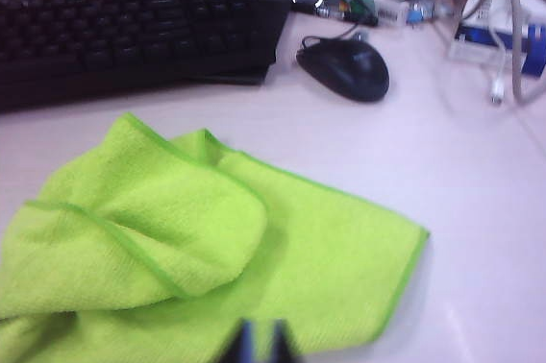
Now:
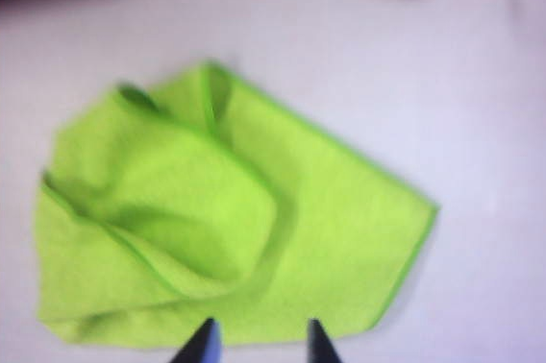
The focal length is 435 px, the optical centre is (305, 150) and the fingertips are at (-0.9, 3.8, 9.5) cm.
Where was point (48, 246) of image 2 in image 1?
[17, 241]
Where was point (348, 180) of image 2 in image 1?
[336, 210]
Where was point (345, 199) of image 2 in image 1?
[335, 224]
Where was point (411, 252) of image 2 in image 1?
[410, 258]
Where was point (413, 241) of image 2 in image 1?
[409, 250]
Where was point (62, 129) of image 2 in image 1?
[59, 169]
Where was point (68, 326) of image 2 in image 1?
[11, 330]
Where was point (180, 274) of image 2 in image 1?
[169, 257]
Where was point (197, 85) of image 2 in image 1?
[194, 140]
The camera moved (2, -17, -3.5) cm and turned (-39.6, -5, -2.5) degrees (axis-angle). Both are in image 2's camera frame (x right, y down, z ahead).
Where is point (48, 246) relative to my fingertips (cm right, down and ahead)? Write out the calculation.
Match in image 1: (17, 241)
Lens distortion: small
Without the rotation = (17, 241) rotated by (39.6, 5, 2.5) degrees = (44, -89)
Disparity in y = -89 − 246 = -335 px
Pixels from centre = -89 − 150 = -239 px
Depth = (focal length × move down − pixels from centre × move ahead) ÷ disparity = (435 × (-17) − (-239) × (-3.5)) ÷ (-335) = (-7395 − 836.5) ÷ (-335) = -8231.5 ÷ (-335) = 24.6 cm
Right of the camera = (x − centre x) × depth ÷ focal length = (48 − 305) × 24.6 ÷ 435 = -14.5 cm
Down from the camera = (y − centre y) × depth ÷ focal length = (246 − 150) × 24.6 ÷ 435 = 5.4 cm
From the fingertips = (right, down, depth) − fingertips = (-14.5, 5.4, 24.6) − (-0.9, 3.8, 9.5) = (-13.6, 1.6, 15.1) cm
Is that point where the fingertips would close? no
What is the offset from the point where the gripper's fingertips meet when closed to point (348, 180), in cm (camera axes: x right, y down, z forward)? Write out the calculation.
Match in image 1: (336, 210)
Lens distortion: small
Without the rotation = (336, 210) rotated by (39.6, 5, 2.5) degrees = (389, -118)
Disparity in y = -118 − 180 = -298 px
Pixels from centre = -118 − 150 = -268 px
Depth = (focal length × move down − pixels from centre × move ahead) ÷ disparity = (435 × (-17) − (-268) × (-3.5)) ÷ (-298) = (-7395 − 938) ÷ (-298) = -8333 ÷ (-298) = 28.0 cm
Right of the camera = (x − centre x) × depth ÷ focal length = (348 − 305) × 28.0 ÷ 435 = 2.8 cm
Down from the camera = (y − centre y) × depth ÷ focal length = (180 − 150) × 28.0 ÷ 435 = 1.9 cm
From the fingertips = (right, down, depth) − fingertips = (2.8, 1.9, 28.0) − (-0.9, 3.8, 9.5) = (3.7, -1.9, 18.5) cm
Is that point where the fingertips would close? no
